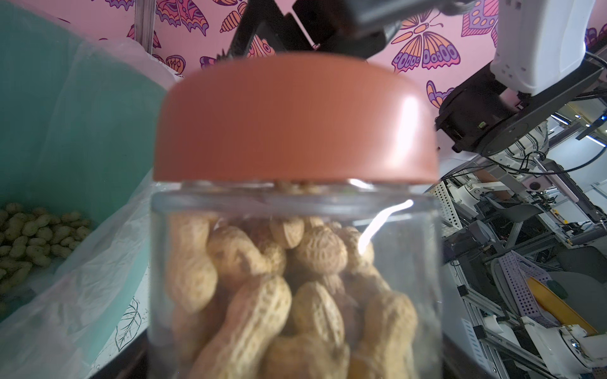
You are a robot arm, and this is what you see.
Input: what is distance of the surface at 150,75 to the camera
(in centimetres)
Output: Approximately 18.0 cm.
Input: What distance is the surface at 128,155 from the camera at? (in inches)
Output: Roughly 9.2 in.
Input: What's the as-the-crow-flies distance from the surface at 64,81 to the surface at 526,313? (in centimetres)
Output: Looks like 171.2 cm.
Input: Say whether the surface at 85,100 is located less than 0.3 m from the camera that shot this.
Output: Yes.
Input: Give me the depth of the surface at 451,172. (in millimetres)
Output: It's about 344 mm away.
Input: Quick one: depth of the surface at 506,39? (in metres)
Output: 0.227 m, roughly.
